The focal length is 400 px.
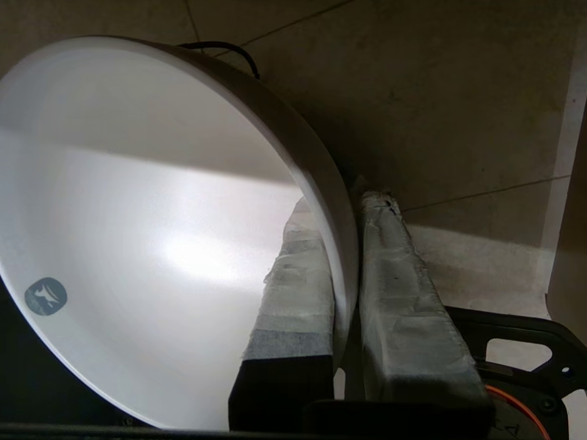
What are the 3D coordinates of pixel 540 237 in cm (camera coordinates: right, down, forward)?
(37.5, 2.7, 59.5)

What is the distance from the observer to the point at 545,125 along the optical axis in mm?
551

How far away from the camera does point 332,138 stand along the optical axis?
25.91 inches

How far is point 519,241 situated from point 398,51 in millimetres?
343

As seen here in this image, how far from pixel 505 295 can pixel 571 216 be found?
0.191 m

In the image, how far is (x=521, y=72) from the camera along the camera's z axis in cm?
54.3

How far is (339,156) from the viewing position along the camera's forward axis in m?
0.661

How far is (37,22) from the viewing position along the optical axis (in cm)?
78.3

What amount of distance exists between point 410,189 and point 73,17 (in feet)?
2.241

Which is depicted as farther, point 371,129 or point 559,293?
point 371,129

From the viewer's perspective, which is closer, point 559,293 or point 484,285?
point 559,293

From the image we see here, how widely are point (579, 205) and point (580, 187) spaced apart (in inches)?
0.89

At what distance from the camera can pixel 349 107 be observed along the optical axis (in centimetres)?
63.7

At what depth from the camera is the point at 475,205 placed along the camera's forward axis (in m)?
0.615

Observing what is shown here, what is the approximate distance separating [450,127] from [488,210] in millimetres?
141

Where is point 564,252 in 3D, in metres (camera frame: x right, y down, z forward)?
(0.353, 0.042, 0.509)

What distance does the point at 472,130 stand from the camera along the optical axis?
58.5 centimetres

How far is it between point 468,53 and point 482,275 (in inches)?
13.47

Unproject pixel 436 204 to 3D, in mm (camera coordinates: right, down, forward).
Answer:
(228, -24, 636)

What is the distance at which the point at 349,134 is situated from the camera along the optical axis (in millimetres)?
650
